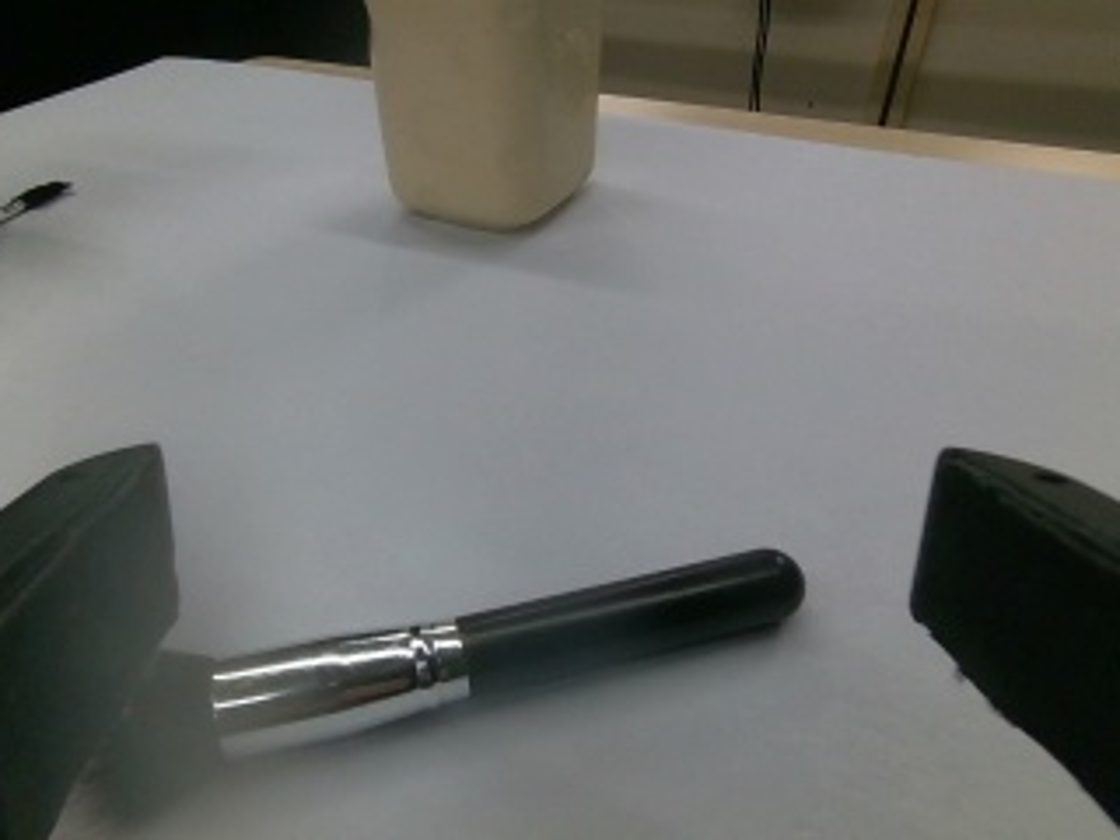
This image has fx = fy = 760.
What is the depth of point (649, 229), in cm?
33.9
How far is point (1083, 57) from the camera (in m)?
1.164
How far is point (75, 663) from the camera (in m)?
0.068
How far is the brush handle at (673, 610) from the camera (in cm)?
16.8
